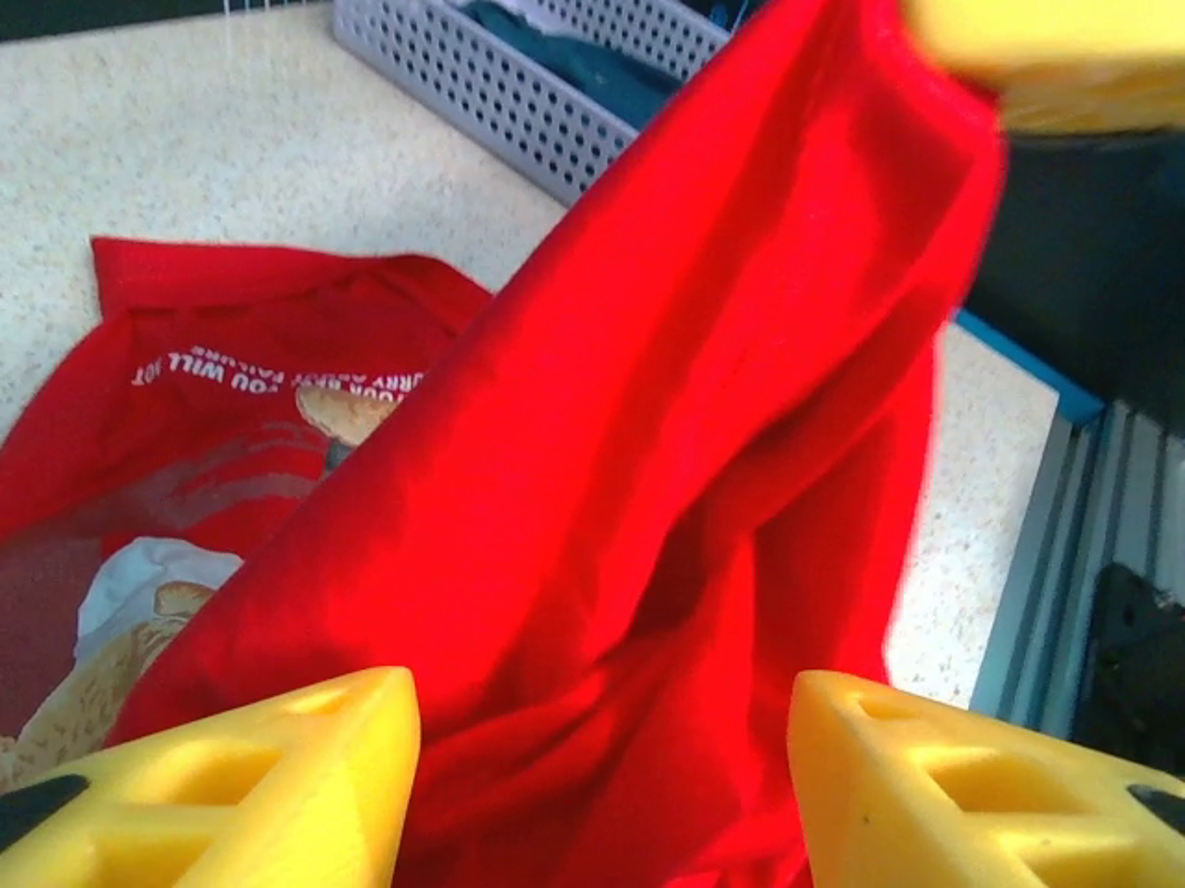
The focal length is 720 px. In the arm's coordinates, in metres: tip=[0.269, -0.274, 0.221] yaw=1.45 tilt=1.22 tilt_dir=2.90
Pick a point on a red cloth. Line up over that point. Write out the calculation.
Red cloth: pixel (636, 509)
Going straight down, the gripper lands at: (544, 776)
Offset right in the picture ≈ 0.002 m
Offset up in the picture ≈ 0.025 m
Picture right, in the arm's axes = (cos(yaw), sin(yaw)) = (cos(1.45), sin(1.45)) = (0.121, 0.993)
Picture up, in the arm's axes = (-sin(yaw), cos(yaw)) = (-0.993, 0.121)
Move = offset right × picture right + offset up × picture up = 0.002 × (0.121, 0.993) + 0.025 × (-0.993, 0.121) = (-0.025, 0.005) m
Target = tip + move = (0.269, -0.274) + (-0.025, 0.005) = (0.244, -0.269) m
Length of the move = √((-0.025)² + 0.005²) = 0.025 m
Lined up before the move (within 0.02 m)? 0.025 ≥ 0.02, so no
